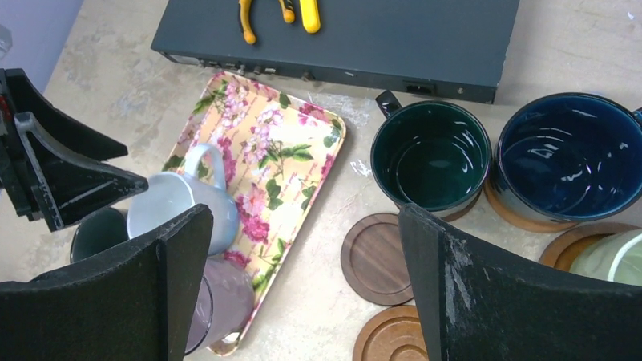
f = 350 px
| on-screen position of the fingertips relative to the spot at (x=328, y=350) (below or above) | Above. |
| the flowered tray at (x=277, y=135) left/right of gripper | Left. |
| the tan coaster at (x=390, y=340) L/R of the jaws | Right. |
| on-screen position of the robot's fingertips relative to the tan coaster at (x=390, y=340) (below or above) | Above. |
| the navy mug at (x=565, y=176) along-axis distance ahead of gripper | 10.5 cm. |
